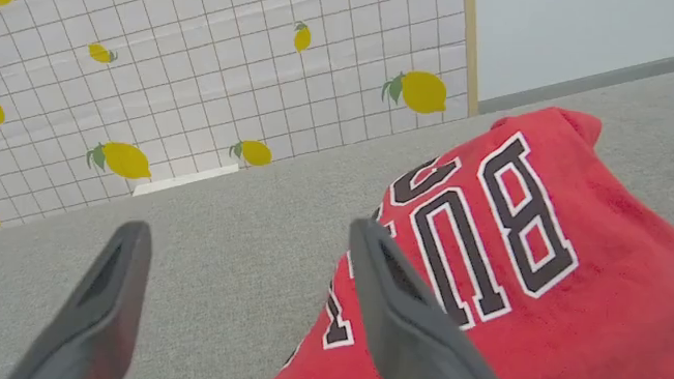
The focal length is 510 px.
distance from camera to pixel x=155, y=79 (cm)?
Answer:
About 88.0cm
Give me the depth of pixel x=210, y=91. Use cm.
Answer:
About 91.1cm
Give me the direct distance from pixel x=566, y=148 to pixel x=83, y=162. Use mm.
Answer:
About 898mm
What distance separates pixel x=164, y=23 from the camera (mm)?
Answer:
About 839mm
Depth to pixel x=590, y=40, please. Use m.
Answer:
About 1.224m
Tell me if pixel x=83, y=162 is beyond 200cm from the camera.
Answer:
No
